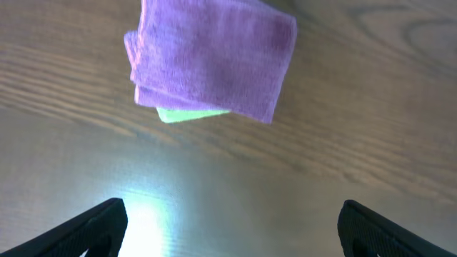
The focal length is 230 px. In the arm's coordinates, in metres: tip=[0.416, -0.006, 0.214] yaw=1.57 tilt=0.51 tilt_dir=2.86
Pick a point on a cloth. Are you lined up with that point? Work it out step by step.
Cloth: pixel (213, 54)
Going straight down, the gripper lands at: (204, 158)
Offset right in the picture ≈ 0.005 m
Offset up in the picture ≈ 0.121 m
Picture right, in the arm's axes = (cos(yaw), sin(yaw)) = (cos(1.57), sin(1.57)) = (0.001, 1.000)
Picture up, in the arm's axes = (-sin(yaw), cos(yaw)) = (-1.000, 0.001)
Move = offset right × picture right + offset up × picture up = 0.005 × (0.001, 1.000) + 0.121 × (-1.000, 0.001) = (-0.121, 0.005) m
New position = tip + move = (0.416, -0.006) + (-0.121, 0.005) = (0.295, -0.001) m
Length of the move = √((-0.121)² + 0.005²) = 0.121 m
Lined up (within 0.02 m)? 0.121 ≥ 0.02, so no
